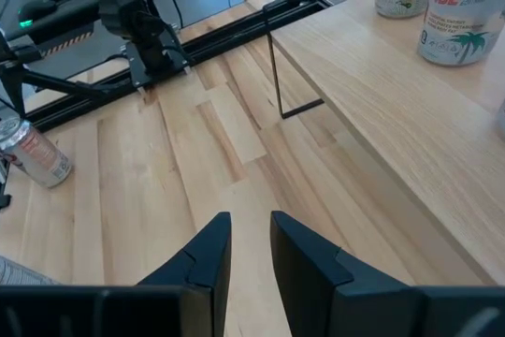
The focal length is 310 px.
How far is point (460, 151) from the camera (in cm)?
22.0
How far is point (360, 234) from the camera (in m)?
0.351
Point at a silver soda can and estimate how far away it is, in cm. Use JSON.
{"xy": [24, 146], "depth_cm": 47.2}
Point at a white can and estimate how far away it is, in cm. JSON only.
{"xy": [465, 22], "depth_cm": 23.7}
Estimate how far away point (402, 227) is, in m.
0.343
